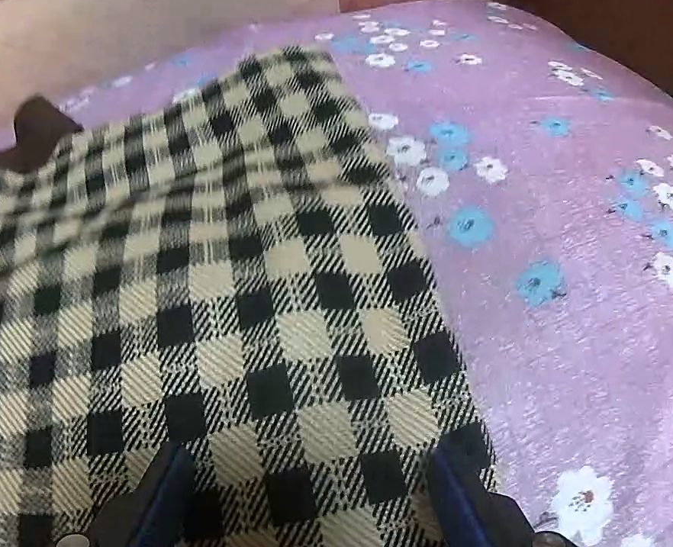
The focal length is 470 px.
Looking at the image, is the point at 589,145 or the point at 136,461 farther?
the point at 589,145

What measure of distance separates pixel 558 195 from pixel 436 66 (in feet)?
0.564

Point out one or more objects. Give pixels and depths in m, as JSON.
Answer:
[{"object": "checkered garment", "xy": [133, 310], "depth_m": 0.146}, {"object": "purple flowered bed cover", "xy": [658, 279], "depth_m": 0.182}]

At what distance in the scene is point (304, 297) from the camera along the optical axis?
143mm

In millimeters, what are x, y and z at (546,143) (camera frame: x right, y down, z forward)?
(128, -82, 261)

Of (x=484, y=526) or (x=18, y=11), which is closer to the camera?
(x=484, y=526)

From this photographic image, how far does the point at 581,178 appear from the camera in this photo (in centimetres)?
23.6

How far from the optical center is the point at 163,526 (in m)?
0.083

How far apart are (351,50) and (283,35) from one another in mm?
97

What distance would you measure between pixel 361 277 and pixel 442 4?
0.483 m

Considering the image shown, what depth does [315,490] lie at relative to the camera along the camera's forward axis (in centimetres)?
10.9

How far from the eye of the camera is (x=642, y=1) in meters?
0.361

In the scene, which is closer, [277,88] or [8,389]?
[8,389]

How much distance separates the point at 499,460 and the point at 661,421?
0.067 metres

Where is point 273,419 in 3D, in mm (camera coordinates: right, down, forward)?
(-17, 38, 119)

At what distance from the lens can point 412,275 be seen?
6.10 inches

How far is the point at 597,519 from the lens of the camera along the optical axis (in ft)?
0.377

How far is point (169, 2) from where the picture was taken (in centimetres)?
44.0
